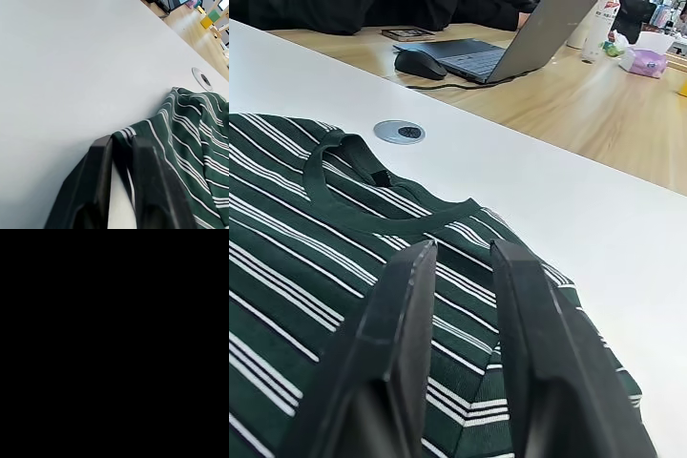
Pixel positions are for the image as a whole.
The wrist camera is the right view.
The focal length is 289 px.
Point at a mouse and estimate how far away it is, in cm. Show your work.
Pixel: (419, 64)
Edge pixels: (396, 58), (445, 69)
Span in pixels = sqrt((445 - 396)^2 + (69 - 58)^2) = 50 px
Actual span: about 9.2 cm
Distance from the camera = focal length * actual span / span in pixels = 289 * 9.2 / 50 = 53.2 cm
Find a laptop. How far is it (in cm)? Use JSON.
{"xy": [519, 43], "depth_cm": 53.3}
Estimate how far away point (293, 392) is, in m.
0.134
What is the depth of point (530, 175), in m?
0.334
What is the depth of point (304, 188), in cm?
23.6
